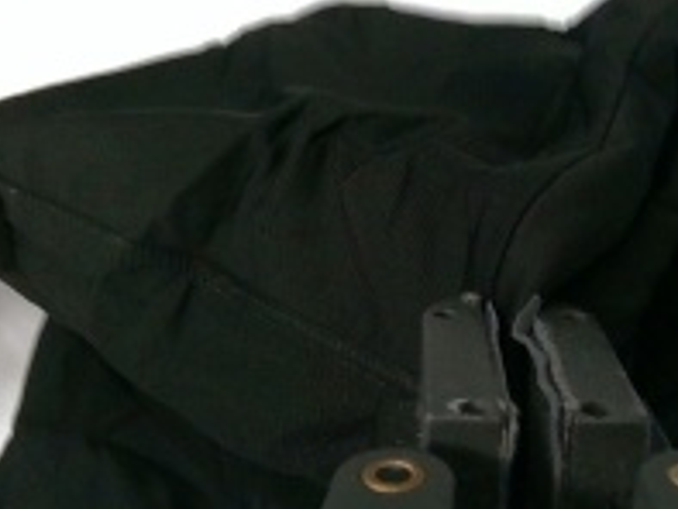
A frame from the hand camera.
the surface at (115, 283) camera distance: 18.1 cm
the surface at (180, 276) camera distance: 17.2 cm
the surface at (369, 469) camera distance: 7.0 cm
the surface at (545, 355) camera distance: 8.8 cm
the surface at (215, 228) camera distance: 17.0 cm
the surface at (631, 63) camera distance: 13.0 cm
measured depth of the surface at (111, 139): 18.6 cm
